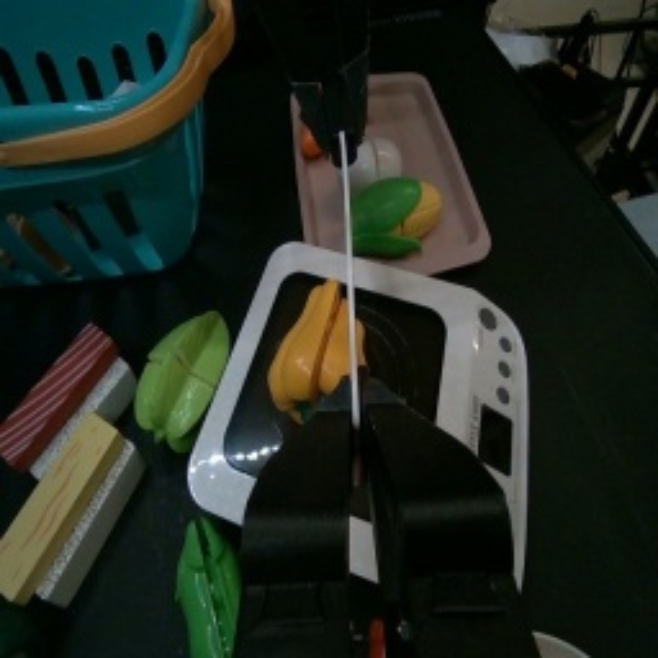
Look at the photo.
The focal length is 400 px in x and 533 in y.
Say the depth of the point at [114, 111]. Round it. Roughly 8 in from the viewpoint.
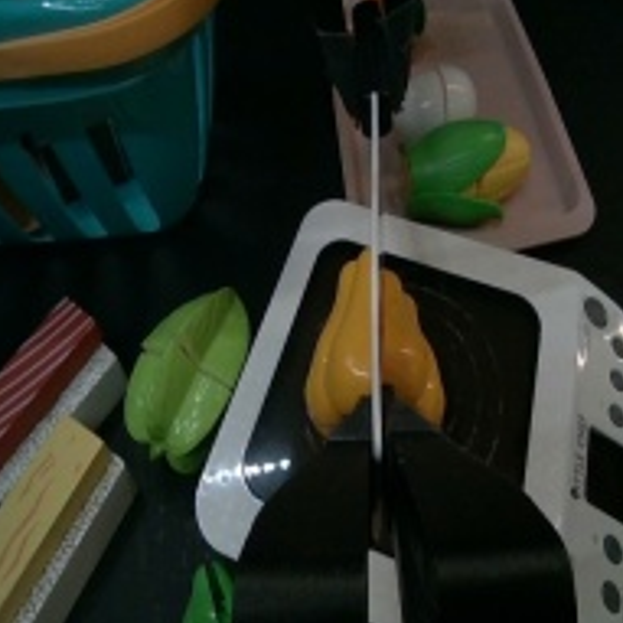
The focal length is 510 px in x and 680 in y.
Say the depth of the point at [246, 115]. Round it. Roughly 13 in from the viewpoint.
